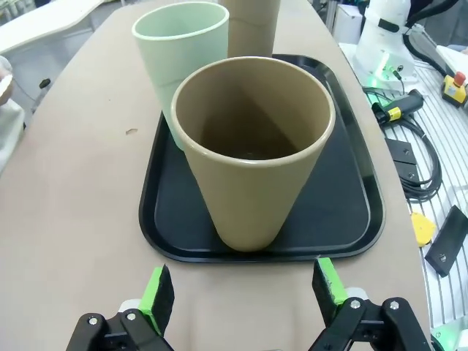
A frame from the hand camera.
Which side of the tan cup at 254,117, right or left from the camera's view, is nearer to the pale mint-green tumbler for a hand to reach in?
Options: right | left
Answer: left
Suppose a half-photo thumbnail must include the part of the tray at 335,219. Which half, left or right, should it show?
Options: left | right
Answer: right
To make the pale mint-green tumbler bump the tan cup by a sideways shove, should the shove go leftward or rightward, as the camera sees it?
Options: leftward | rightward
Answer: rightward
